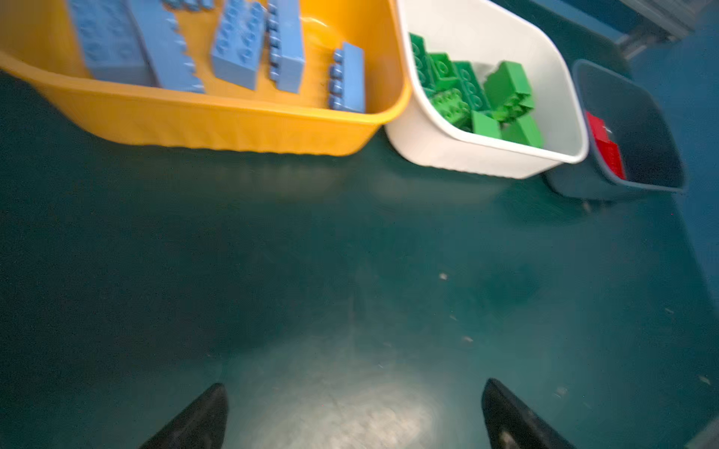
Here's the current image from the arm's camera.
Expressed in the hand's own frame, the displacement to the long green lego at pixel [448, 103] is 10.1 centimetres right, 9.2 centimetres up and 23.0 centimetres forward.
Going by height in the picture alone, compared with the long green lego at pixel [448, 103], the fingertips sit lower.
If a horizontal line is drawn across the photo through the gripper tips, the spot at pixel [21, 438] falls below it.
